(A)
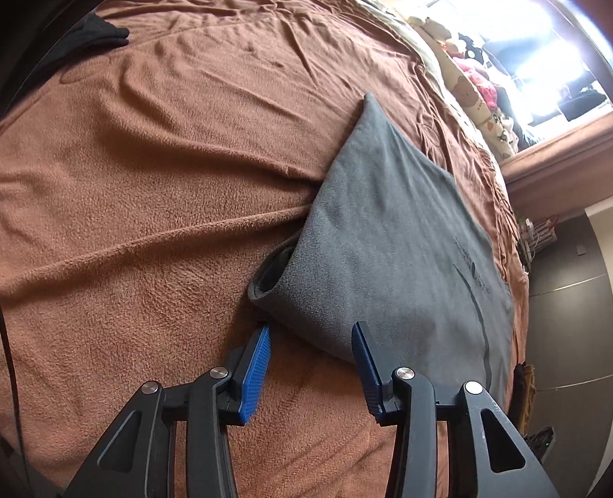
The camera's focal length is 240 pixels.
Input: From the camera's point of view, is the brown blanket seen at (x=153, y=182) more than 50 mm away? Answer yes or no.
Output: yes
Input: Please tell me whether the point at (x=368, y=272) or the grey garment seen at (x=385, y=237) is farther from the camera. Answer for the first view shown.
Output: grey garment seen at (x=385, y=237)
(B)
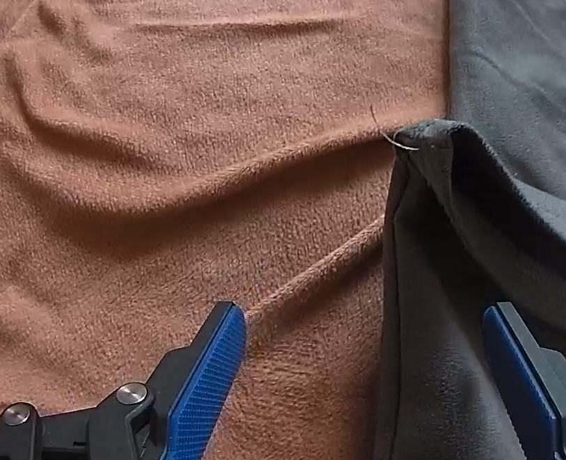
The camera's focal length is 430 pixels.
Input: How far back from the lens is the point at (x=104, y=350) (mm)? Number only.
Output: 152
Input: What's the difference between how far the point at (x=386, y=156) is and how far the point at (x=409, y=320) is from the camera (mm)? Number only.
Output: 35
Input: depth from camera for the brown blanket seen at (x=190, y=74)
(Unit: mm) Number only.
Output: 190
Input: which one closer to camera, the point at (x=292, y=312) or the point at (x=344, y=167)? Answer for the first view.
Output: point at (x=292, y=312)
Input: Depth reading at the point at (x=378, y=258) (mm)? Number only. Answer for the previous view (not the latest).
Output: 171
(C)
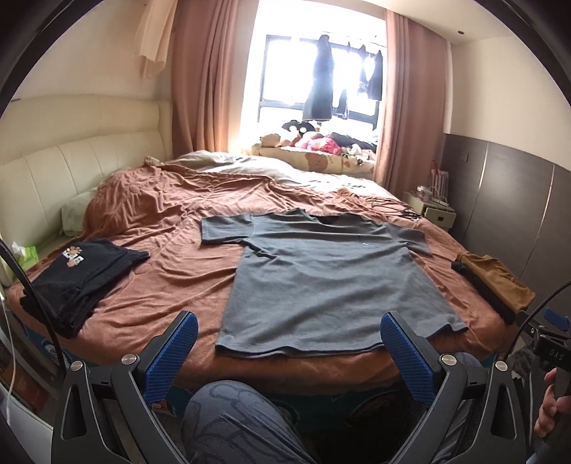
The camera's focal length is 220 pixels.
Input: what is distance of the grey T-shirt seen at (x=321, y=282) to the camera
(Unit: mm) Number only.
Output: 498
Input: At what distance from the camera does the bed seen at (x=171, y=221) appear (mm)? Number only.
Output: 743
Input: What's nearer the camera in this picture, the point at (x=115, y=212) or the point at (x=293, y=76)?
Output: point at (x=115, y=212)
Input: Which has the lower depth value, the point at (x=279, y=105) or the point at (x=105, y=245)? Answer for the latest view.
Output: point at (x=105, y=245)
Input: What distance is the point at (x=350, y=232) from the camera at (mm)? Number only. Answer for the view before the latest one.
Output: 162
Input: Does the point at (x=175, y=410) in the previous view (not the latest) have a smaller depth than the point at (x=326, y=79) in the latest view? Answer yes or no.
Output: yes
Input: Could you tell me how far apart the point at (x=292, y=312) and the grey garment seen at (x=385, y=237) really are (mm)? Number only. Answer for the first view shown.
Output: 110
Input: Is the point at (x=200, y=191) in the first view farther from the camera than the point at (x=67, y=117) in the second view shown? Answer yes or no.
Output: no
